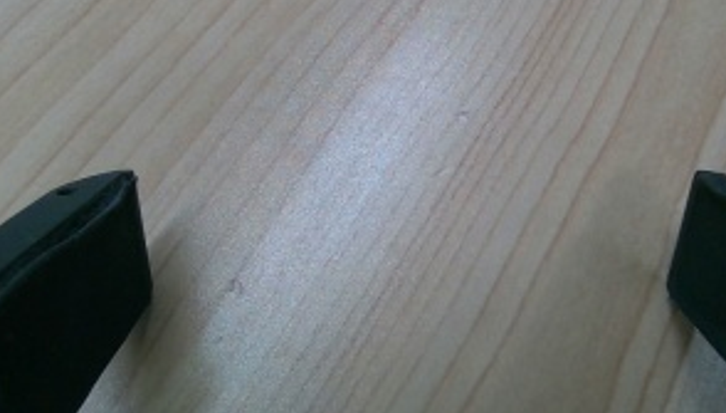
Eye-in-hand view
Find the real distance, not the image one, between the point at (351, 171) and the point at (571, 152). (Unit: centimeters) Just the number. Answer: 4
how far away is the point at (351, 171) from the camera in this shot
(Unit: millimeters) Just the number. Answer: 107
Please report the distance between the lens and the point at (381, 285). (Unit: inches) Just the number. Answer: 4
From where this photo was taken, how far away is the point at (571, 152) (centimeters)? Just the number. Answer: 11
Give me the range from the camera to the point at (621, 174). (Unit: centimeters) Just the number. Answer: 11
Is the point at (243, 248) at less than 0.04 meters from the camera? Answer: no
